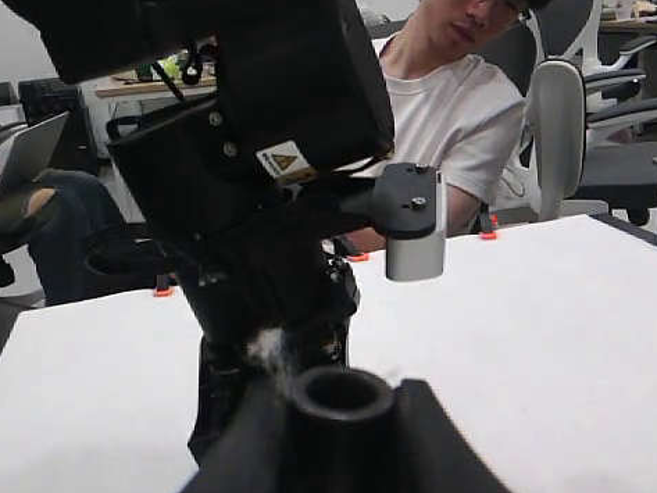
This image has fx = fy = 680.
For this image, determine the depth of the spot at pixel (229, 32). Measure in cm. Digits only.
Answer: 21.1
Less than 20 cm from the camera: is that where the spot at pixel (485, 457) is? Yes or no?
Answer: No.
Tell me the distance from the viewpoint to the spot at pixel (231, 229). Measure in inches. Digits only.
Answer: 9.1
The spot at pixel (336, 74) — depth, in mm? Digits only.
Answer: 211
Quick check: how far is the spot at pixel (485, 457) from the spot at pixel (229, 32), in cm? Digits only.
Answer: 27.9
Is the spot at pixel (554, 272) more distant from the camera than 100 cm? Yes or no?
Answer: No.
